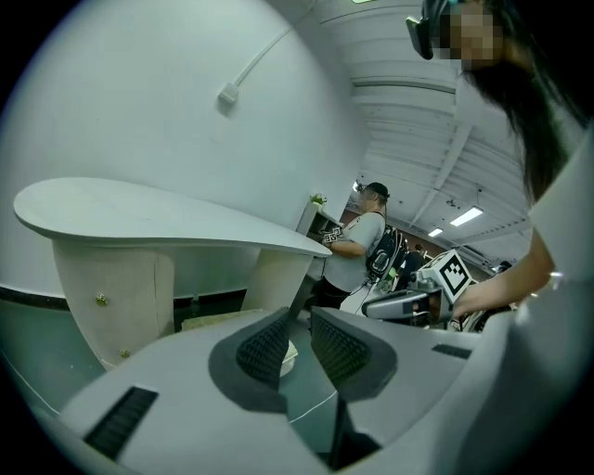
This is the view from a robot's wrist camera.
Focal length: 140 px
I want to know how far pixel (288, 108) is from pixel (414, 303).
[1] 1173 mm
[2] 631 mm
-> 1
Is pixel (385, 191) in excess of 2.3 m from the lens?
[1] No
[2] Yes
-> 1
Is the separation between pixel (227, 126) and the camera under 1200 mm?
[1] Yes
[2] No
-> 1
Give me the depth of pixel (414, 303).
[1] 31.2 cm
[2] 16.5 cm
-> 2
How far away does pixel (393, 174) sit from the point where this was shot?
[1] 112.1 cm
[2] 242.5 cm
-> 2
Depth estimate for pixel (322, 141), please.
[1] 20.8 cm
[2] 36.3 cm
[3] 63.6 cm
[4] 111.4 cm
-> 4
